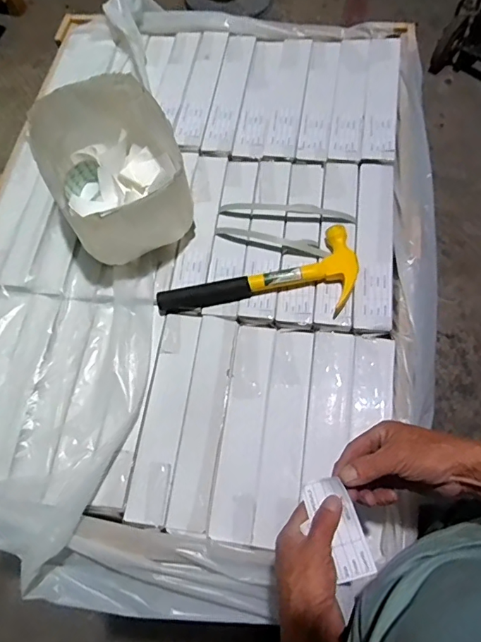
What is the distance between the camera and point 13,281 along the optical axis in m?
0.773

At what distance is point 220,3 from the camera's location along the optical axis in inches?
88.19

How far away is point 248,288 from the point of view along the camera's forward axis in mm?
713

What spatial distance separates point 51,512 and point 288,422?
1.167 feet

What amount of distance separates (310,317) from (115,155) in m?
0.446

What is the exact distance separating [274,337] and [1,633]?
128.7 cm

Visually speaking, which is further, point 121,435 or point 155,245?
point 155,245

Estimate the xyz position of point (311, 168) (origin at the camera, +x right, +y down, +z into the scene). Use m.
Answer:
(0.129, -0.276, 0.823)

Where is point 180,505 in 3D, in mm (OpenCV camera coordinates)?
(-83, 254, 625)

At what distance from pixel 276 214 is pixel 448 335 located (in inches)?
40.28

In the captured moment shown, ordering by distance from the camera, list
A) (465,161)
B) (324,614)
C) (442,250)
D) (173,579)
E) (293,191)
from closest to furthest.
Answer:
(324,614)
(173,579)
(293,191)
(442,250)
(465,161)

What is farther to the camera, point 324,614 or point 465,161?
point 465,161

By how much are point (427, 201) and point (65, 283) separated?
0.640 m

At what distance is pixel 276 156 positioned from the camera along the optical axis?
84.1cm

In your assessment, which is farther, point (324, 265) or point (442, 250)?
point (442, 250)

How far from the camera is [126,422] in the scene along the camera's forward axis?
2.181 feet

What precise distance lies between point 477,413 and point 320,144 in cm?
107.1

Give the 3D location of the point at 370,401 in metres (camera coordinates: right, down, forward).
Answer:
(0.190, 0.117, 0.662)

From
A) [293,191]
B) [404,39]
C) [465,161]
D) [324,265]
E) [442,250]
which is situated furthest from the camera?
[465,161]

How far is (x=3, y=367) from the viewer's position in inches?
28.37

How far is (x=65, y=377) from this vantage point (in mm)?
710

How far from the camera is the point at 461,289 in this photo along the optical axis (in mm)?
1603

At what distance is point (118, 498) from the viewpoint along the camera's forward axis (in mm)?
633
